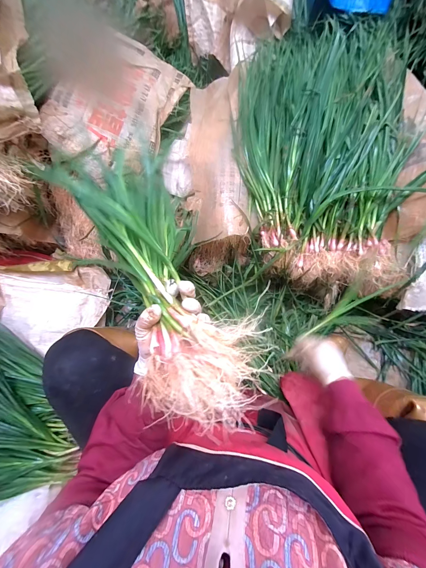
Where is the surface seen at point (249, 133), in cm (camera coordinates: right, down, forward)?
(9.4, -39.2, 62.9)

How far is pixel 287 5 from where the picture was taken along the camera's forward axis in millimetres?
638

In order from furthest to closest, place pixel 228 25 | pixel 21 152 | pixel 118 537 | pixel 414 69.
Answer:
pixel 228 25, pixel 414 69, pixel 21 152, pixel 118 537

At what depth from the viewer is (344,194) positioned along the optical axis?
577 mm

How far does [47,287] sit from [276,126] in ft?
2.635

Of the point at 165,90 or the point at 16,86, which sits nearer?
the point at 16,86

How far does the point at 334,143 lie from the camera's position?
55.7 centimetres

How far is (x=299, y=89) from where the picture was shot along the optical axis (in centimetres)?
62.6

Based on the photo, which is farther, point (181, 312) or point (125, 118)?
point (125, 118)

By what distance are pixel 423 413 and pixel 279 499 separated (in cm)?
32.5

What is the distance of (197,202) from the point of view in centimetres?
66.1

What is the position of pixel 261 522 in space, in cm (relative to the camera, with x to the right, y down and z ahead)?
(4.0, 19.3, 19.6)

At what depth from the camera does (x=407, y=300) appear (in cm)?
60.2

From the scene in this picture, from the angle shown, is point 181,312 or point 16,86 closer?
point 181,312

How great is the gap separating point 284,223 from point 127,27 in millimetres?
845

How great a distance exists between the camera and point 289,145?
0.600m

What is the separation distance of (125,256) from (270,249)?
1.308 feet

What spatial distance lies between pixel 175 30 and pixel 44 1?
37.9 centimetres

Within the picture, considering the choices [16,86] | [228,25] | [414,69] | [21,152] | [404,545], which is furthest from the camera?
[228,25]

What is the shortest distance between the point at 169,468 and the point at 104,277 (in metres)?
0.639

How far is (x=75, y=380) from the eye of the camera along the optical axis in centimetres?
33.8

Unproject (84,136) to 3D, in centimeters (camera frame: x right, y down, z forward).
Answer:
(-30.7, -35.4, 57.9)

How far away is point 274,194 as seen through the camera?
1.970 feet
